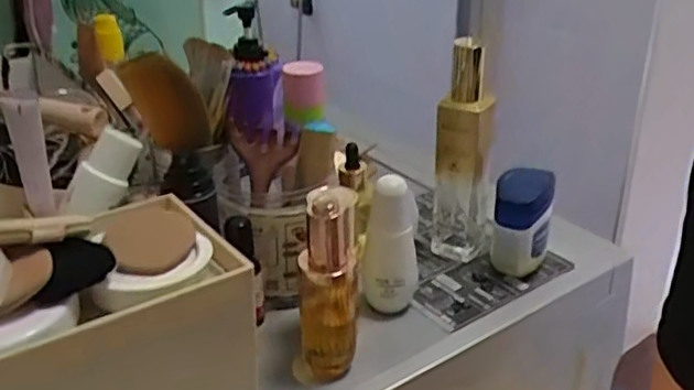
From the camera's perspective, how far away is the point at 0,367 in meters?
0.327

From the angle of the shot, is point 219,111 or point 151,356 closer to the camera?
point 151,356

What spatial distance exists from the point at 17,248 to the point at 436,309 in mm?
319

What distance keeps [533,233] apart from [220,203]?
0.247 m

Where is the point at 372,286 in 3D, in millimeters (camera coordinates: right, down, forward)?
(19, 69, 541)

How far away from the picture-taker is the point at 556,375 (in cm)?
62.2

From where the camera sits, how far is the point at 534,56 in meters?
1.450

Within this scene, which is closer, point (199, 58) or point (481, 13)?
point (199, 58)

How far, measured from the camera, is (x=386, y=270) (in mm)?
539

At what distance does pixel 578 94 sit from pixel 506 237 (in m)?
1.072

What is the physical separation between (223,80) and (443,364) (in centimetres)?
30.6

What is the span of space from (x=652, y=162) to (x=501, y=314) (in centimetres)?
102.6

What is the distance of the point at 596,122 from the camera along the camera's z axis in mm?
1613

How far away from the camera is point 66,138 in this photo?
639 mm

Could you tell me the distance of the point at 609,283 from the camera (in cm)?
61.4

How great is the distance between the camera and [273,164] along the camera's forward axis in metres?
0.586

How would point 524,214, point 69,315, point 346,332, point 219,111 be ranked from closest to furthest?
point 69,315 < point 346,332 < point 524,214 < point 219,111

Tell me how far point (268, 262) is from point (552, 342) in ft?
0.804

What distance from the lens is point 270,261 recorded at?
1.776 feet

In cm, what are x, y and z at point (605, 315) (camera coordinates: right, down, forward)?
(22.8, 10.6, 63.5)

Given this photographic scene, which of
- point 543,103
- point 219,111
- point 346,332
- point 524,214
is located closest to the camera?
point 346,332

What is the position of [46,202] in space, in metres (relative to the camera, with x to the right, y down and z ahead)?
(-0.253, 0.006, 0.606)

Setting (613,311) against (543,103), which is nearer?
(613,311)
